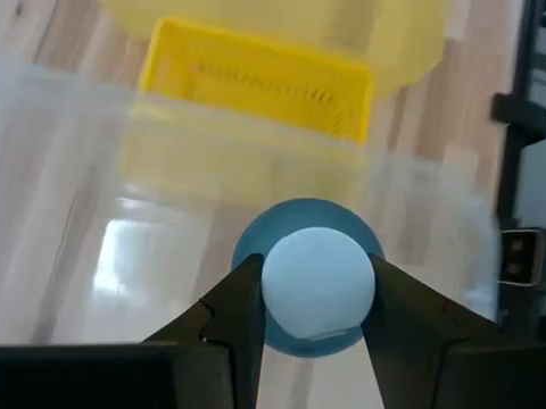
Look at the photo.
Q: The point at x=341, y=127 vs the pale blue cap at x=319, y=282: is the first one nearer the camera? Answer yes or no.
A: no
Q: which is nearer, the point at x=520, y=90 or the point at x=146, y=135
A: point at x=146, y=135
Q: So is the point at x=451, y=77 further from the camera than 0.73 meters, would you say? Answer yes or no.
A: no
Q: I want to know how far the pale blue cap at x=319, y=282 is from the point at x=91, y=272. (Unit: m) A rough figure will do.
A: 0.24
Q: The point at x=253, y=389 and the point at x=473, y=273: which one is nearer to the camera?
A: point at x=253, y=389
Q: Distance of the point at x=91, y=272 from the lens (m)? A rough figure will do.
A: 0.27
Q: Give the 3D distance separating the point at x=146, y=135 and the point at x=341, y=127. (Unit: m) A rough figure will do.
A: 0.15
